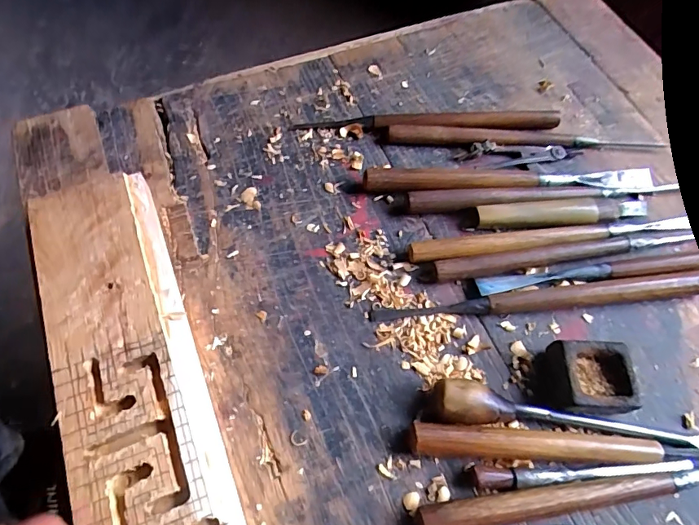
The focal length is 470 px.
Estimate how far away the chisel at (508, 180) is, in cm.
39.4
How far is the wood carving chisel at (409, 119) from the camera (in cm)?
42.6
